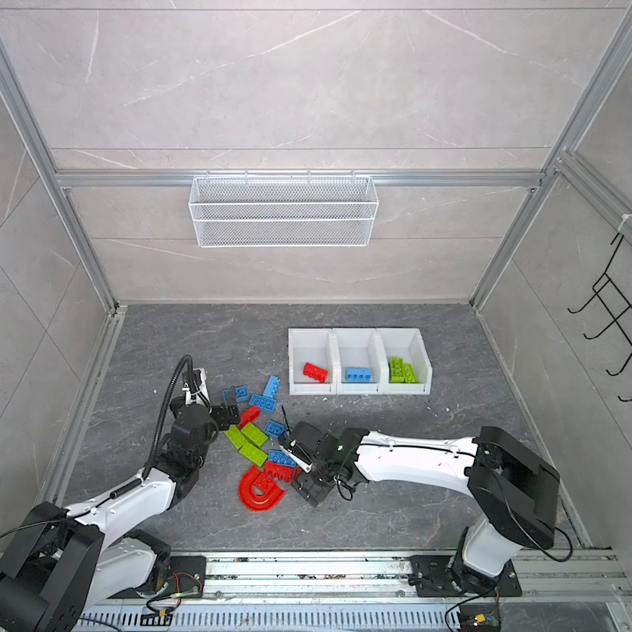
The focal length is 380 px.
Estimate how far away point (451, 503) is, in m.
0.84
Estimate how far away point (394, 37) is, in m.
0.73
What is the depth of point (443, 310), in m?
1.22
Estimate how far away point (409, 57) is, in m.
0.76
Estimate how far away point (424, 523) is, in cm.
82.1
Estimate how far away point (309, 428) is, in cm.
69.3
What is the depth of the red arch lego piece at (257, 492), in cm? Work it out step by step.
Opposite edges: (241, 476), (273, 507)
True size ≈ 9.6 cm
Apparent size = √((273 − 241)² + (507 − 476)²) = 45 px
Depth = focal length × true size / apparent size = 380 × 9.6 / 45 = 81.1 cm
